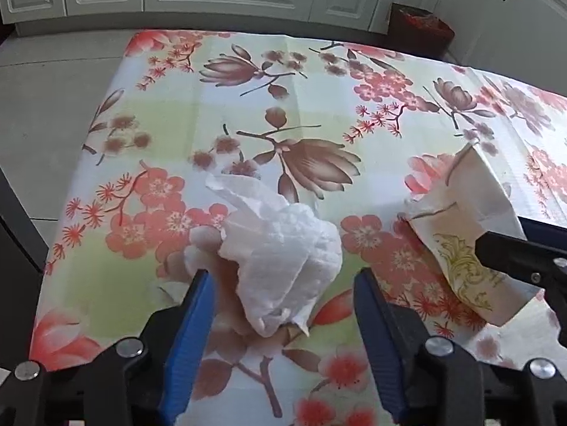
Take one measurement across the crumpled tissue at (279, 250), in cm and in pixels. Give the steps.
True span ≈ 6.1 cm
Opposite edges: (269, 186), (292, 325)
Span in pixels = sqrt((292 - 269)^2 + (325 - 186)^2) = 141 px
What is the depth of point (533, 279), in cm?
12.6
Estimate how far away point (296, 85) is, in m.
0.285
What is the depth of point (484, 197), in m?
0.167
